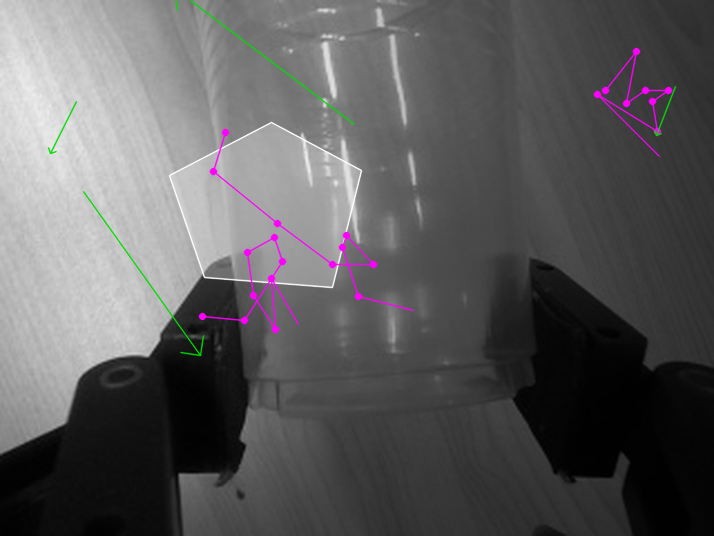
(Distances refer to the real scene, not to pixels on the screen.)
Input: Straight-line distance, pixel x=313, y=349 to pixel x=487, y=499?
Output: 15.7 cm
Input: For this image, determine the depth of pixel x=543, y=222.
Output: 20.7 cm
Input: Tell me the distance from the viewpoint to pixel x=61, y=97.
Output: 16.9 cm
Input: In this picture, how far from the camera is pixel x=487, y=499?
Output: 19.9 cm
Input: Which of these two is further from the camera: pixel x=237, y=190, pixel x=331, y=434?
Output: Pixel x=331, y=434
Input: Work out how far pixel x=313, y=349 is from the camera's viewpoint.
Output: 7.7 cm
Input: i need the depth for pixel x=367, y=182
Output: 7.5 cm
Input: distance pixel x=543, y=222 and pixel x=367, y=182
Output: 15.2 cm
